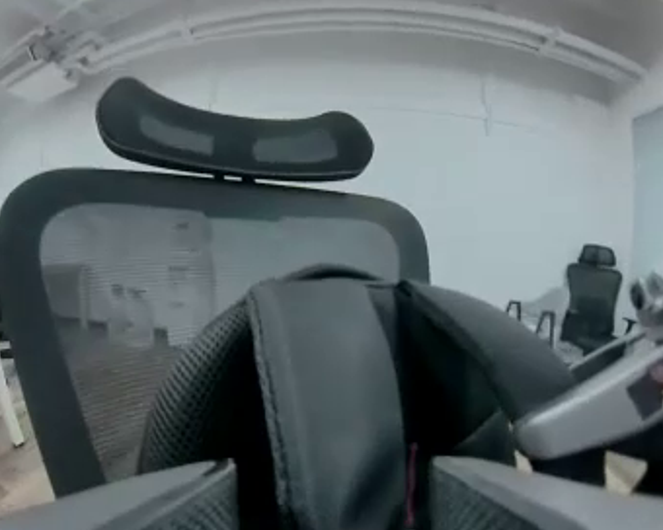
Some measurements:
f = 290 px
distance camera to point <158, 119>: 32 centimetres.
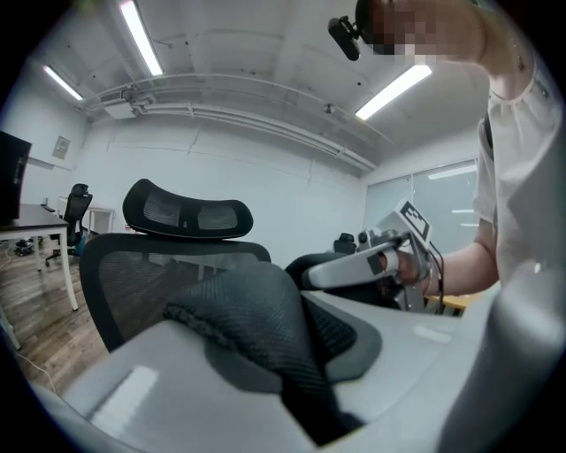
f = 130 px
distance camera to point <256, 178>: 242 centimetres.
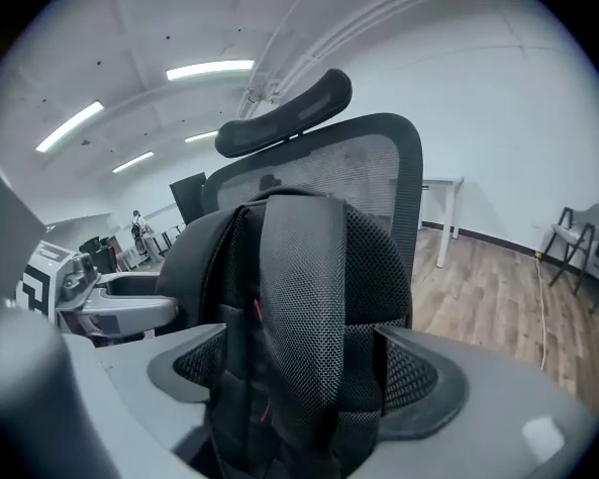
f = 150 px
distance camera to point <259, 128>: 35 centimetres.
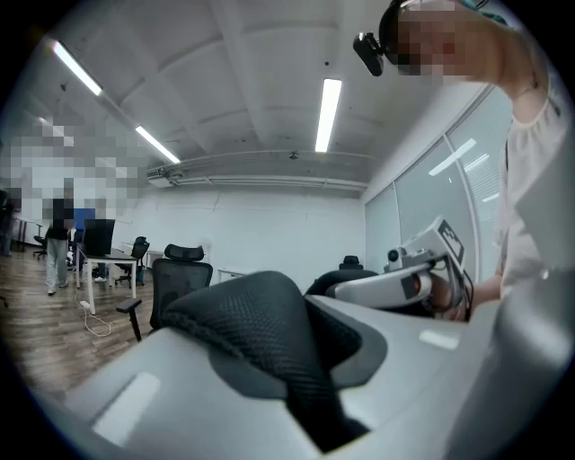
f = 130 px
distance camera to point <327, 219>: 321 centimetres.
